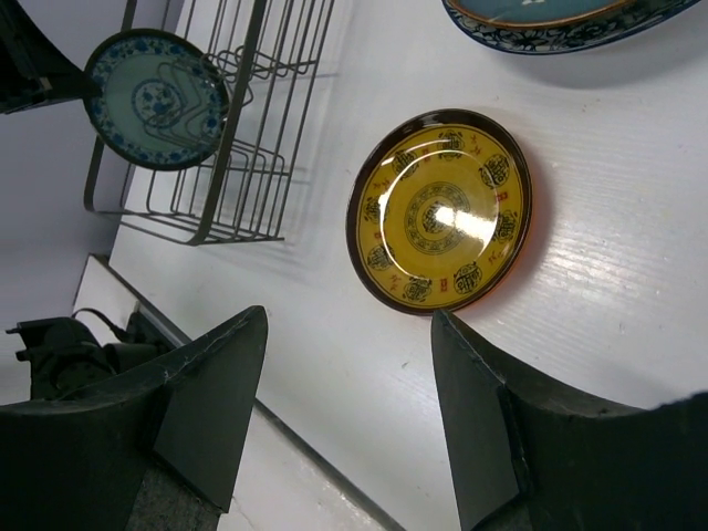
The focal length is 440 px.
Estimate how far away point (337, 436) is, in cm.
36.3
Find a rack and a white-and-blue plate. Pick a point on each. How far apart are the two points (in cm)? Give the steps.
Rack: pixel (229, 207), depth ≈ 50.0 cm
White-and-blue plate: pixel (160, 110), depth ≈ 48.7 cm
Gap across the image ≈ 13.2 cm
Depth gap = 50.0 - 48.7 = 1.3 cm
Distance = √(gap across the image² + depth gap²) = √(13.2² + 1.3²) = 13.3 cm
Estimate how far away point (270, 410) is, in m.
0.420
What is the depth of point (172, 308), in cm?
55.2
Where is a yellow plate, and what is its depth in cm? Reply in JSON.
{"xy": [438, 216], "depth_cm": 32.1}
